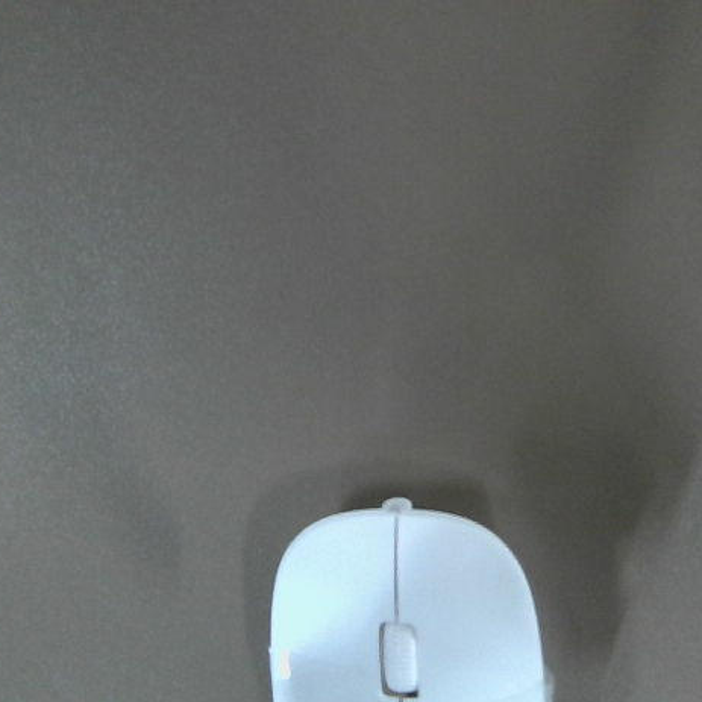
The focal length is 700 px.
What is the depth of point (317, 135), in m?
0.133
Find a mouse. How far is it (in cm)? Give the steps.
Location: (405, 617)
Edges: (272, 612), (535, 612)
Apparent span = 535 - 272 = 263 px
Actual span: about 5.5 cm
Depth = focal length * actual span / apparent span = 700 * 5.5 / 263 = 14.6 cm
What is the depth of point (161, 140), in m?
0.138
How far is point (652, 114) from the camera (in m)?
0.123
